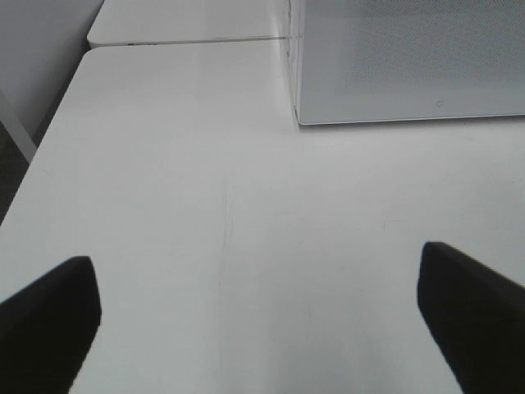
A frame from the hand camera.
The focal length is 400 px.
**Hey, is the microwave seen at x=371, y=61 within 8 inches of your fingertips right now? Format: JSON**
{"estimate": false}

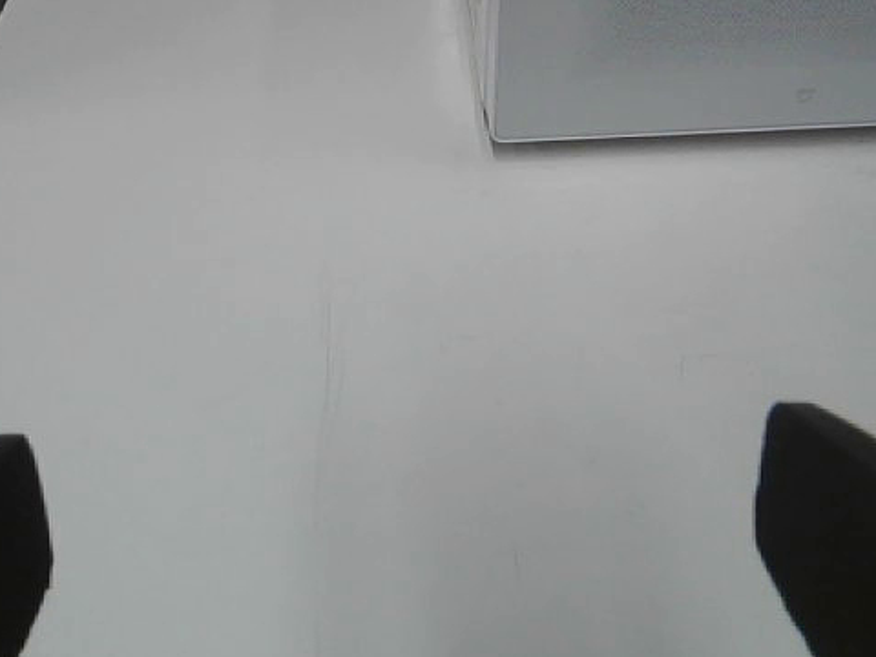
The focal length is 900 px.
**Hey, is the microwave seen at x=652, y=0 within 23 inches of your fingertips right now? Format: JSON**
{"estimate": true}

